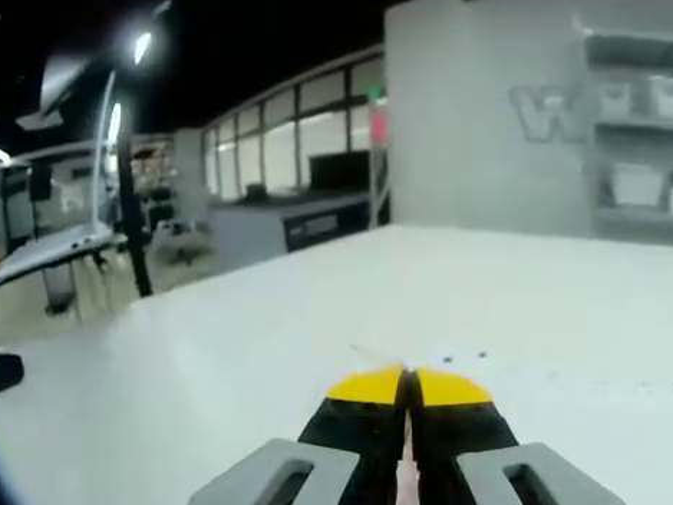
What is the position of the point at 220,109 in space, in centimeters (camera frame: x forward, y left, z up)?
(474.5, 219.4, 244.5)

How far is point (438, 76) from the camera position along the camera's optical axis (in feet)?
7.41

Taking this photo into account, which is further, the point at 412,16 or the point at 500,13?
the point at 412,16

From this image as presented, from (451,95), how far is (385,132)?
688mm

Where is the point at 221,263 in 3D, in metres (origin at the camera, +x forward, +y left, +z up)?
(2.748, 1.096, -0.113)

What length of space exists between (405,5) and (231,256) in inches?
113.71

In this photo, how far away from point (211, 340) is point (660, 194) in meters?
2.45

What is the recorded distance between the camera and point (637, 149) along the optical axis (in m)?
1.34

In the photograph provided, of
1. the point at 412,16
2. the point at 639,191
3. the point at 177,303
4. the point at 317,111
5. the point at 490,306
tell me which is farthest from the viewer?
the point at 317,111

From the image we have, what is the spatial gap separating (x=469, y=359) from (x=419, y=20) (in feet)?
9.92

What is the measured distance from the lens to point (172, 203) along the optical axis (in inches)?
169.50

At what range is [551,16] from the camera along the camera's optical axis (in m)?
1.48

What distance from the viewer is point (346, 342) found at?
0.34 m

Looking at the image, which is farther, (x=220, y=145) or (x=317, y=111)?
(x=220, y=145)

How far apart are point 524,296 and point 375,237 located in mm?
536

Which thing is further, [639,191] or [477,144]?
[477,144]

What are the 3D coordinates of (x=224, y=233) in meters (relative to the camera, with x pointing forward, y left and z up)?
(2.580, 1.003, 0.155)

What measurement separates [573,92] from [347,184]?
220.5 centimetres

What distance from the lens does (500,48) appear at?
1879mm

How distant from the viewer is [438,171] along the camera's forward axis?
2.51 m

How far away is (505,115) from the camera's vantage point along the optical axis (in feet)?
6.72

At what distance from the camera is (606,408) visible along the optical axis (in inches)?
5.73

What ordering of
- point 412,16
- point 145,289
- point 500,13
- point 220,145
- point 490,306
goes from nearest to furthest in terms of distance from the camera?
point 490,306 → point 145,289 → point 500,13 → point 412,16 → point 220,145
